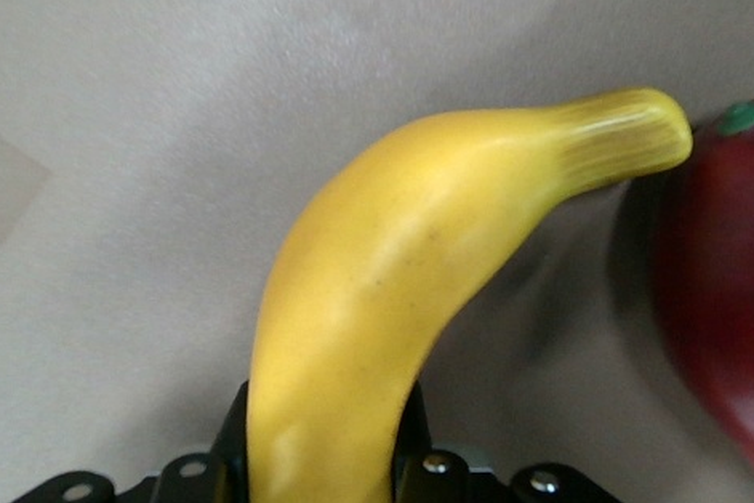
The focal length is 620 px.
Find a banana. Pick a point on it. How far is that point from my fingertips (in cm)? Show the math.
Where the fingertips would meet: pixel (331, 417), depth ≈ 16.4 cm
Banana: pixel (399, 241), depth ≈ 11.7 cm
Ahead = object depth − fingertip depth = 11.7 − 16.4 = -4.7 cm
Right of the fingertips ≈ 1.6 cm
Down from the fingertips ≈ -5.1 cm
Straight-line distance = √(ahead² + right² + down²) = √((-4.7)² + 1.6² + (-5.1)²) = 7.1 cm
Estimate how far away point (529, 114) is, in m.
0.129
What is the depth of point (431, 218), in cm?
11.7
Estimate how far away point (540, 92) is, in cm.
15.2
